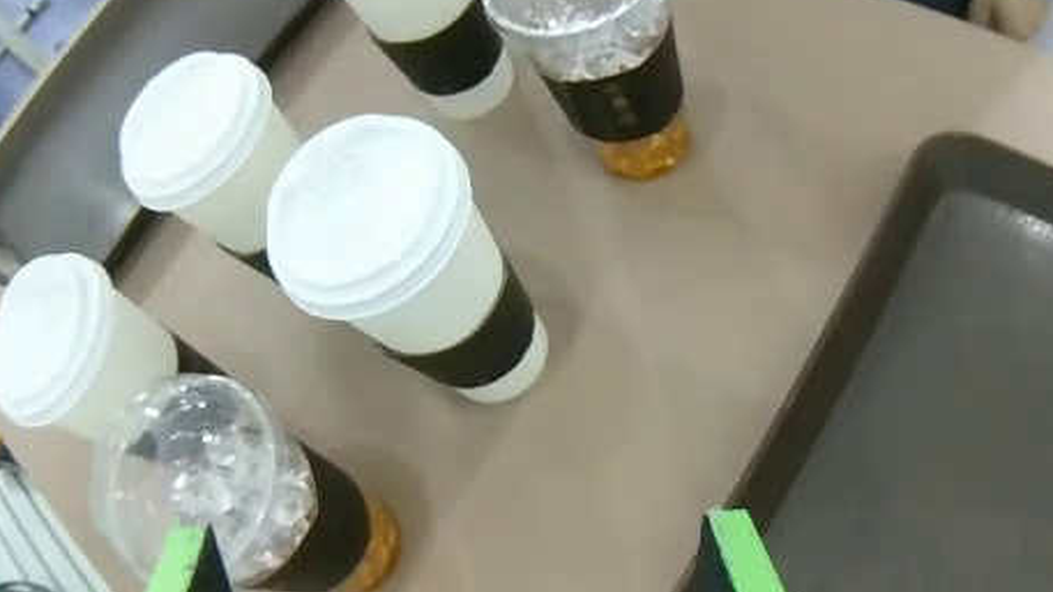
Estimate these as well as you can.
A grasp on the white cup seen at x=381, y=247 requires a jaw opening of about 80mm.
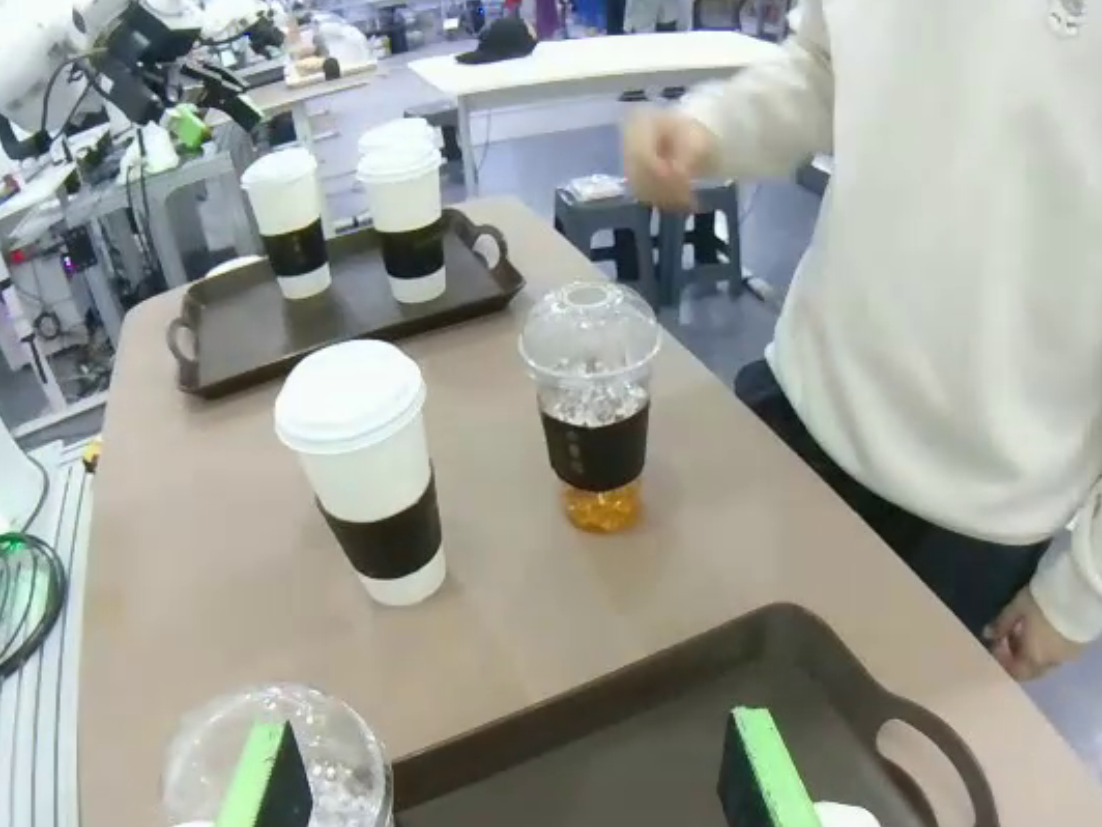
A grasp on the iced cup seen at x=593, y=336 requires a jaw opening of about 71mm.
